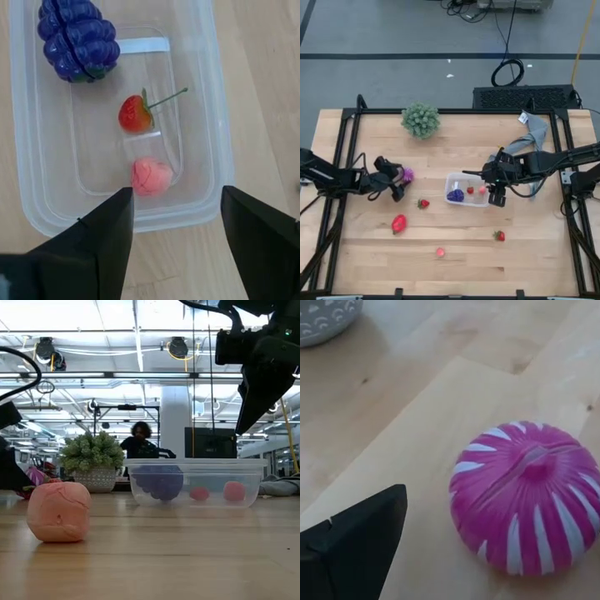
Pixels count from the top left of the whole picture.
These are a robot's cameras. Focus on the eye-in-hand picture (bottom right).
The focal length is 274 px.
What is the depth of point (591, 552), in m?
0.106
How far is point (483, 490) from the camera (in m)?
0.085
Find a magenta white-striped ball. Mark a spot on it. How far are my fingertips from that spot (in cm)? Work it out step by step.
Where the fingertips would meet: pixel (502, 498), depth ≈ 11.0 cm
Magenta white-striped ball: pixel (527, 497), depth ≈ 8.0 cm
Forward = object depth - fingertip depth = 8.0 - 11.0 = -3.0 cm
Right of the fingertips ≈ 0.5 cm
Down from the fingertips ≈ -0.5 cm
Total distance = √(forward² + right² + down²) = √((-3.0)² + 0.5² + (-0.5)²) = 3.1 cm
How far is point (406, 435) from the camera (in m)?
0.146
